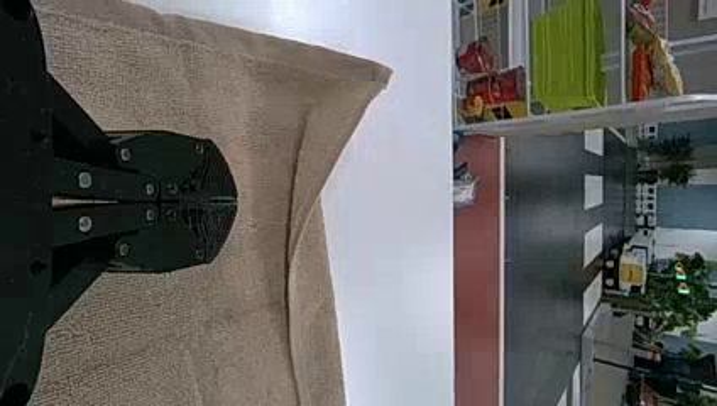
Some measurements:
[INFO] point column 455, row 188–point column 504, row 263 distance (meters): 1.36
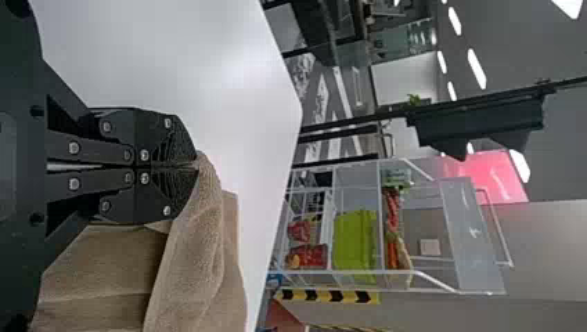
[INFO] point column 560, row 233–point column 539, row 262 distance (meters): 0.26
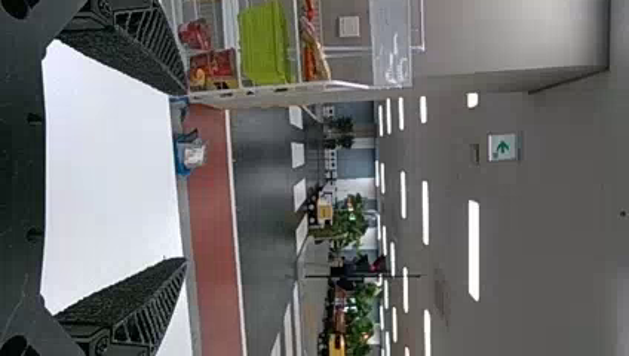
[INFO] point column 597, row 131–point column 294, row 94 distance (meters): 2.01
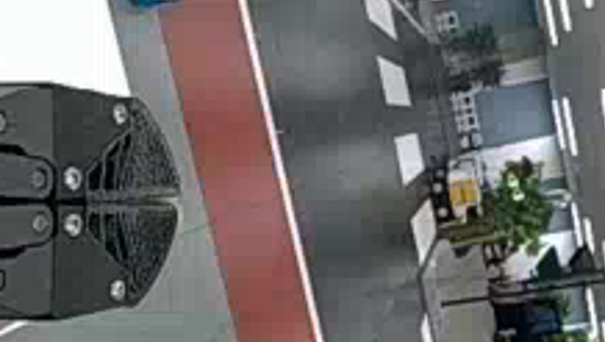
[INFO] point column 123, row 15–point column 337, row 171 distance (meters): 2.42
